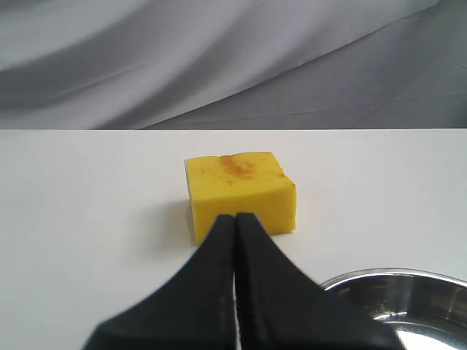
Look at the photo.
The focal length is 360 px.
Work out how far the gripper fingertips are from the thick yellow foam sponge.
A. 25.6 centimetres
B. 53.1 centimetres
A. 25.6 centimetres
